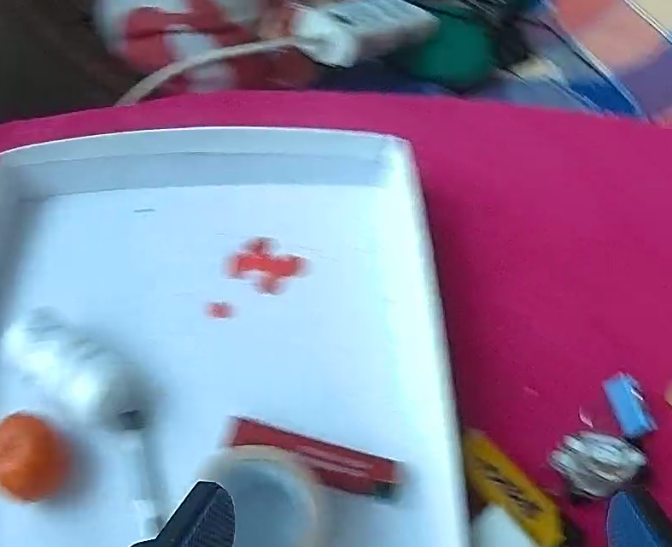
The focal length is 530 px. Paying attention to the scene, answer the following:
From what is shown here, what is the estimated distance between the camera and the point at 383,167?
31.7 cm

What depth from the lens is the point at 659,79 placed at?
17.19 inches

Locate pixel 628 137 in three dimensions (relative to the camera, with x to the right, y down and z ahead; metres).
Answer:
(0.243, -0.126, 0.392)

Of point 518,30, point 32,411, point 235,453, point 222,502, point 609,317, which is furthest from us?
point 518,30

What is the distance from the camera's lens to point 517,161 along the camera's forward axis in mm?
357

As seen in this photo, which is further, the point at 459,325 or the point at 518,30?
the point at 518,30

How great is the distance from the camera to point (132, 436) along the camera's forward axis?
0.756 ft

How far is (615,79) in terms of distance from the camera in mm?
472

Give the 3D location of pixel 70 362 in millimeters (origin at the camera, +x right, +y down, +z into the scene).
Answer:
(-120, 35, 212)

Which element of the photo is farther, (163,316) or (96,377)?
(163,316)

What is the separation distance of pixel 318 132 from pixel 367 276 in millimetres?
89

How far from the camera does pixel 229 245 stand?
296 millimetres

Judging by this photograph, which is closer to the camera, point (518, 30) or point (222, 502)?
point (222, 502)

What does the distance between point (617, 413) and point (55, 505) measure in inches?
11.75

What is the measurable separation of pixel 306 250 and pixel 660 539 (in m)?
0.24

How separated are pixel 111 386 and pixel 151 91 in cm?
24.0

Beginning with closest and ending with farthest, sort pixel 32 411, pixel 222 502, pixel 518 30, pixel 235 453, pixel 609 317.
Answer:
pixel 222 502 < pixel 235 453 < pixel 32 411 < pixel 609 317 < pixel 518 30

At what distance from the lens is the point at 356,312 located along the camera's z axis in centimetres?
27.8

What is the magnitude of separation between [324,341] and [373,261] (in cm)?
5.8

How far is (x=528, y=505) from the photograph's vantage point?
8.51 inches

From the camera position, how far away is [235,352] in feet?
0.85

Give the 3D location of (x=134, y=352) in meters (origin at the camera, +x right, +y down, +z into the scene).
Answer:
(-0.105, 0.037, 0.256)

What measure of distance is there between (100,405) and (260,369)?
0.269ft
